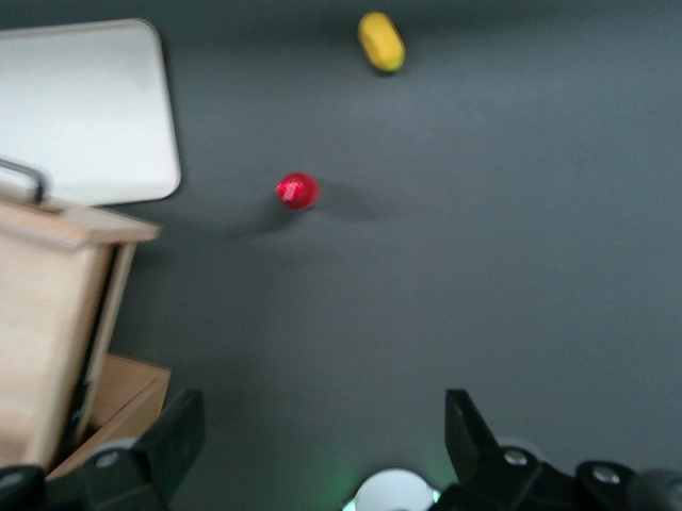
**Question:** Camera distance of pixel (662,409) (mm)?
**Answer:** 725 mm.

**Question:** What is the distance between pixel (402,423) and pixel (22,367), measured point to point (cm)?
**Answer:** 54.9 cm.

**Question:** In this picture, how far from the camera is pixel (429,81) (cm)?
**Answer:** 64.3 cm.

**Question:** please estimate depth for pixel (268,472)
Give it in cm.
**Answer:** 71.3 cm.

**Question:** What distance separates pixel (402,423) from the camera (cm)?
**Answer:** 70.9 cm.

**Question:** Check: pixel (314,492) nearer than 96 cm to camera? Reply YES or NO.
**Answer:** YES.

